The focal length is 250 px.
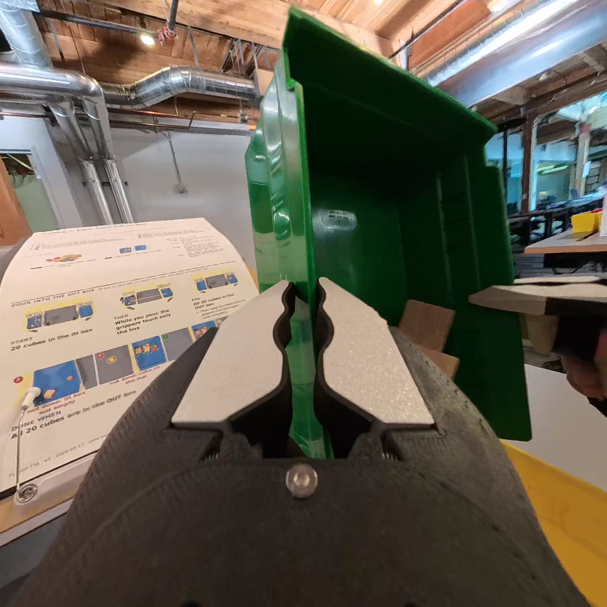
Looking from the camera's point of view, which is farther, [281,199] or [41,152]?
[41,152]

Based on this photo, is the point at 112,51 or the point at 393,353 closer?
the point at 393,353

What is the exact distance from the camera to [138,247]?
0.402m

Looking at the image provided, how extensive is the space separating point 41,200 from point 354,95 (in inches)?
177.05

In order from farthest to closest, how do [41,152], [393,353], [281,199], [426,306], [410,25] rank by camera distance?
[410,25]
[41,152]
[426,306]
[281,199]
[393,353]

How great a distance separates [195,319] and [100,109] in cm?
328.0

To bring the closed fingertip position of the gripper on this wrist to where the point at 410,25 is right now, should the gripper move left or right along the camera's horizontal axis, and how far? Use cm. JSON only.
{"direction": "right", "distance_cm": 140.3}

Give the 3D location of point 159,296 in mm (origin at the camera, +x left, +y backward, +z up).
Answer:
(191, -337, 9)

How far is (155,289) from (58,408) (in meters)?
0.160

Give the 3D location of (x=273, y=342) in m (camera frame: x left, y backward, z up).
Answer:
(0.010, -0.087, -0.013)

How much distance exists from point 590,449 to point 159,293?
0.603m

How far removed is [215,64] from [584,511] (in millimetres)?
4913

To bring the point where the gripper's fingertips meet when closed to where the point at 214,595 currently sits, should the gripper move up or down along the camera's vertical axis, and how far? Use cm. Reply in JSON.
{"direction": "down", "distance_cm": 5.2}

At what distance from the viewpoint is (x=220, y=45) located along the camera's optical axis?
3145 millimetres

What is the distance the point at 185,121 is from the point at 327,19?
6.972ft

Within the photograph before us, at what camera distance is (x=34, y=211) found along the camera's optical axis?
3.125m

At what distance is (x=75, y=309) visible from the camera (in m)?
0.299

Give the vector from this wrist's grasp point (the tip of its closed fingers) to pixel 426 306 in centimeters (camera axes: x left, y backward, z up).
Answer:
(-12.5, -11.7, -1.3)

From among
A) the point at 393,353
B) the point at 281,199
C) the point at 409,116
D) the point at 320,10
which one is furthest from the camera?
the point at 320,10

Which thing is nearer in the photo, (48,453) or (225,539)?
(225,539)

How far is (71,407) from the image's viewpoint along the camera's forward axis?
0.244 metres

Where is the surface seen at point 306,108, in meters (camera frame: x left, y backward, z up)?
(-0.002, -0.180, 0.138)

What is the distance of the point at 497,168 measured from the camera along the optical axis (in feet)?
0.720

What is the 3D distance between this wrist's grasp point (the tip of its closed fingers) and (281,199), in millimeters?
49

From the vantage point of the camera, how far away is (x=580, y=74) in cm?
477.2

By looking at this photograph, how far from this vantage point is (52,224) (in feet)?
10.393

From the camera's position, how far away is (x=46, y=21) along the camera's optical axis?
8.223 ft
